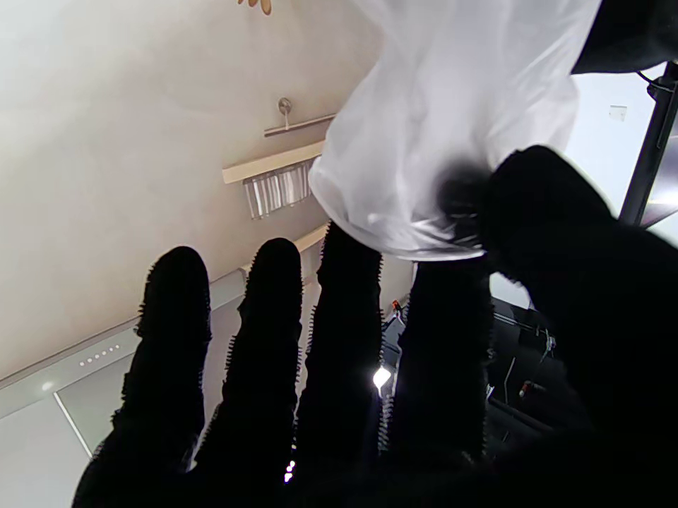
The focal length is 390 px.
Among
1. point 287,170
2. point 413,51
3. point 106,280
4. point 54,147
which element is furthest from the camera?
point 287,170

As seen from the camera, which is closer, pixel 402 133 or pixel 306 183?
pixel 402 133

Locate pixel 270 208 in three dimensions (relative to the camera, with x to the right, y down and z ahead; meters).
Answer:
(-0.143, -0.095, 0.803)

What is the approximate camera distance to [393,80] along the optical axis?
93 mm

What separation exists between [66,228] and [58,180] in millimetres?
69

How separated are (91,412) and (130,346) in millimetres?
130

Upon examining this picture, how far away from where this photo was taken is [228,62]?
64.3 cm

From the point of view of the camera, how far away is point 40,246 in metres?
0.529

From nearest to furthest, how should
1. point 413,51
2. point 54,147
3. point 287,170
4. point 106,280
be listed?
point 413,51, point 54,147, point 106,280, point 287,170

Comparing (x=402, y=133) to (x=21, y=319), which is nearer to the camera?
(x=402, y=133)

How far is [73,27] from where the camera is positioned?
481mm

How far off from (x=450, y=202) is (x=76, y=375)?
0.723 meters

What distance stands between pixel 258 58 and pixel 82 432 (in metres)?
0.722

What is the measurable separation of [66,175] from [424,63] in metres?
0.593

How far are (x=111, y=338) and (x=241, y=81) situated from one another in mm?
493

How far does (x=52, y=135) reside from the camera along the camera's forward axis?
500 millimetres

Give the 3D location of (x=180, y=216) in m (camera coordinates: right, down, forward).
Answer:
(-0.277, -0.066, 0.665)

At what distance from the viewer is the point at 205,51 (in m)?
0.610

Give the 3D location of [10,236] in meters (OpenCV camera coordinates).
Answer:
(-0.439, -0.023, 0.500)

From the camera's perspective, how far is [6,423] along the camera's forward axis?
1.847 ft

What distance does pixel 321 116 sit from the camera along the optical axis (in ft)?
2.713

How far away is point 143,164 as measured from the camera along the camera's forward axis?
595 millimetres

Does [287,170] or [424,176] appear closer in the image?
[424,176]
